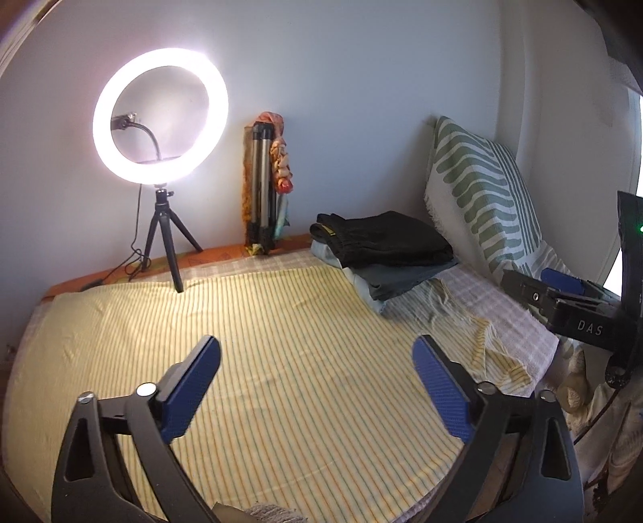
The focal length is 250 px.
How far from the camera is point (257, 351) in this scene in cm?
34.2

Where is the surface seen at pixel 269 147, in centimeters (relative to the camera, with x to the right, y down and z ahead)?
(-10.1, -24.8, 46.4)

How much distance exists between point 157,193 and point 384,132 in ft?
1.987

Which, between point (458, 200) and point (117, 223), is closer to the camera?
point (117, 223)

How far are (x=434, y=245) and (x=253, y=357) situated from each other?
1.274ft

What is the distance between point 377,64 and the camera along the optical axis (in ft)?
1.592

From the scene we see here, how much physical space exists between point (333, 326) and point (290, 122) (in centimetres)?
45.7

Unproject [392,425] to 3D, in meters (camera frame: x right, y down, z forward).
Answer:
(0.091, 0.193, 0.247)

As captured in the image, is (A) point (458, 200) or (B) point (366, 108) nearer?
(B) point (366, 108)

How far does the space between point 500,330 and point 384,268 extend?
0.294 meters

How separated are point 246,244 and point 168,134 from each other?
0.322m

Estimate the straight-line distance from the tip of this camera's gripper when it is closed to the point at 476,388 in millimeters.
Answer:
87

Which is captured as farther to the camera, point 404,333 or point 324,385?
point 404,333

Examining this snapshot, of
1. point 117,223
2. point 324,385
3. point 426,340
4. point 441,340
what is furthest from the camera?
point 117,223

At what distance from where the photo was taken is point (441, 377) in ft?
0.249

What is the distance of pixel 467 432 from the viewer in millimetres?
51

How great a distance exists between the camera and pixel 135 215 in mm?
452

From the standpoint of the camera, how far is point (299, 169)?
0.585m

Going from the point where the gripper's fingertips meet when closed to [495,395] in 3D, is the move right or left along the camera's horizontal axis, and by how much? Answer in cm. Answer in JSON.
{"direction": "right", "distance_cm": 5.5}

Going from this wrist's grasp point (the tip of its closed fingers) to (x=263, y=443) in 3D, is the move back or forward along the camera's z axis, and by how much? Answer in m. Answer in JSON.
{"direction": "forward", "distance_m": 0.094}

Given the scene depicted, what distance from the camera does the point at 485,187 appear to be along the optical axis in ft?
1.913

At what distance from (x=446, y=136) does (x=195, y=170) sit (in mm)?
725

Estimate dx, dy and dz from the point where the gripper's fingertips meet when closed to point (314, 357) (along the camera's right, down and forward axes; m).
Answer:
(-0.005, 0.095, 0.208)

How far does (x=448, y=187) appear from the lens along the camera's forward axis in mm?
655

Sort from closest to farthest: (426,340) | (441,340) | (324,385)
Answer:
(426,340), (324,385), (441,340)

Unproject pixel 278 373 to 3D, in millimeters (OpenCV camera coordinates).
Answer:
(-53, 145, 311)

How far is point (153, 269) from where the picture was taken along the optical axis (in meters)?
0.486
